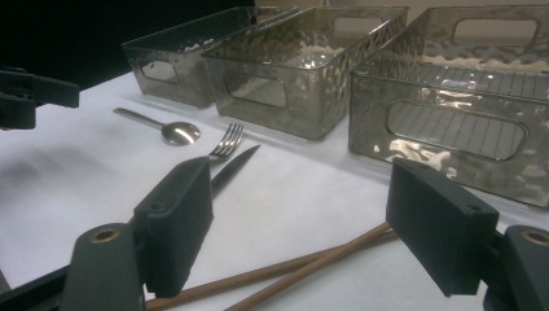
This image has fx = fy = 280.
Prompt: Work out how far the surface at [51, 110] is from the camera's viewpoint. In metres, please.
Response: Roughly 0.430 m.

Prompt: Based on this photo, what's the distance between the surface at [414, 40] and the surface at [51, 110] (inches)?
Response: 20.9 in or so.

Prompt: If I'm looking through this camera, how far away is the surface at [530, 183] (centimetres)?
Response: About 18.3 cm.

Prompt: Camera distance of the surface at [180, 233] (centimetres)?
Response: 7.1 cm or so.

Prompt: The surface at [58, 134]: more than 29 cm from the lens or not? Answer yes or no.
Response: yes

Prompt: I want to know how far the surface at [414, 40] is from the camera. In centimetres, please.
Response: Approximately 34.9 cm.

